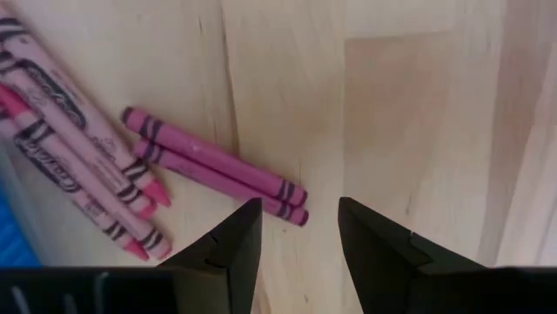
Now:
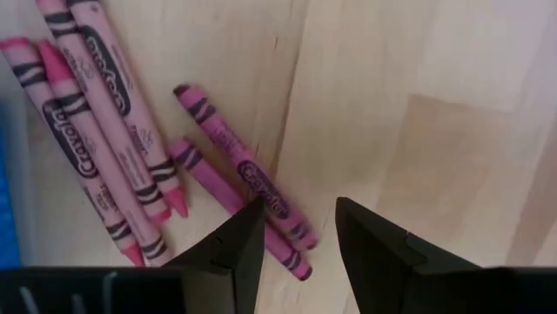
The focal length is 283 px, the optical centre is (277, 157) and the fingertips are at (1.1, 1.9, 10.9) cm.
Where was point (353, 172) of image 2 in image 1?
[313, 128]
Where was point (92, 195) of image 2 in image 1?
[82, 206]
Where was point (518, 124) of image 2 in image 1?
[462, 40]
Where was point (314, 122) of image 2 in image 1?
[260, 90]
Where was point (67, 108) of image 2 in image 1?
[34, 136]
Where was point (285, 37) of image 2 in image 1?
[208, 23]
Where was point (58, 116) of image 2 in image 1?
[29, 145]
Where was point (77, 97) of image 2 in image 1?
[40, 124]
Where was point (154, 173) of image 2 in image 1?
[127, 173]
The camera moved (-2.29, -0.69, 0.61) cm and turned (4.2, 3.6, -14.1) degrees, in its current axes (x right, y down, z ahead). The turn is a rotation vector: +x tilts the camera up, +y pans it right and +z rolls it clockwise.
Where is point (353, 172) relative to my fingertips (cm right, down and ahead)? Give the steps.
In image 1: (313, 128)
Lens distortion: small
Corrected for the turn = (313, 128) rotated by (-4.2, -3.6, 14.1) degrees = (298, 156)
Shift in x = 298 − 353 = -55 px
Pixels from centre = 298 − 277 = 21 px
Depth = (focal length × move right − pixels from centre × move ahead) / shift = (283 × (-2.29) − 21 × 0.61) / (-55) = (-648.07 − 12.81) / (-55) = -660.88 / (-55) = 12.0 cm
Right of the camera = (x − centre x) × depth / focal length = (353 − 277) × 12.0 / 283 = 3.2 cm
Down from the camera = (y − centre y) × depth / focal length = (172 − 157) × 12.0 / 283 = 0.6 cm
From the fingertips = (right, down, depth) − fingertips = (3.2, 0.6, 12.0) − (1.1, 1.9, 10.9) = (2.1, -1.3, 1.1) cm
If I closed now, would that point be between the fingertips? maybe
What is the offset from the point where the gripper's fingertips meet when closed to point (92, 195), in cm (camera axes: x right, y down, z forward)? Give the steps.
In image 1: (82, 206)
Lens distortion: small
Corrected for the turn = (82, 206) rotated by (-4.2, -3.6, 14.1) degrees = (43, 176)
Shift in x = 43 − 92 = -49 px
Pixels from centre = 43 − 277 = -234 px
Depth = (focal length × move right − pixels from centre × move ahead) / shift = (283 × (-2.29) − (-234) × 0.61) / (-49) = (-648.07 − (-142.74)) / (-49) = -505.33 / (-49) = 10.3 cm
Right of the camera = (x − centre x) × depth / focal length = (92 − 277) × 10.3 / 283 = -6.7 cm
Down from the camera = (y − centre y) × depth / focal length = (195 − 157) × 10.3 / 283 = 1.4 cm
From the fingertips = (right, down, depth) − fingertips = (-6.7, 1.4, 10.3) − (1.1, 1.9, 10.9) = (-7.8, -0.5, -0.6) cm
If I closed now, would that point be between the fingertips? no
